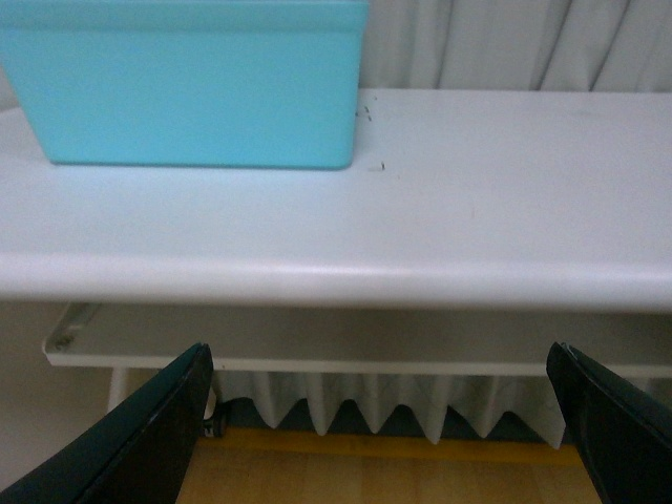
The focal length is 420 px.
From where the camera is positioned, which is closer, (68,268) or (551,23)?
(68,268)

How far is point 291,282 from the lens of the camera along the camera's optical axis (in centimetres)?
23.5

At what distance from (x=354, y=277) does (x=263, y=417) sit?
2.306 feet

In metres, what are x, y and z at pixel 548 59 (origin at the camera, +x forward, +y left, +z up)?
(0.538, -0.276, 0.258)

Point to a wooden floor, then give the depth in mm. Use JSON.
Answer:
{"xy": [368, 474], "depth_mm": 846}

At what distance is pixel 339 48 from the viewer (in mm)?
288

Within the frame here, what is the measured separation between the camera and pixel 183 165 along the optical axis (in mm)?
336

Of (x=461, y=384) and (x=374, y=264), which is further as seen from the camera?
(x=461, y=384)

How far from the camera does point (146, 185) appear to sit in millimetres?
314

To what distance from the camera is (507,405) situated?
83.1 centimetres

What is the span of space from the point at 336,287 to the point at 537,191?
189 mm

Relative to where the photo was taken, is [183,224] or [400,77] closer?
[183,224]

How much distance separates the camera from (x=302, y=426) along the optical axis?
892 millimetres

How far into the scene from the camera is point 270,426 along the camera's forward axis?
34.06 inches

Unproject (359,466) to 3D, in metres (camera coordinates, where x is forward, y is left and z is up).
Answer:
(0.853, -0.049, -0.427)

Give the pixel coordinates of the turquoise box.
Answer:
(201, 85)

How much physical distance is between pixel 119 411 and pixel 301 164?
11.15 inches

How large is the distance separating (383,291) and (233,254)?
9.0 cm

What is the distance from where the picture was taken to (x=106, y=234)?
10.28 inches
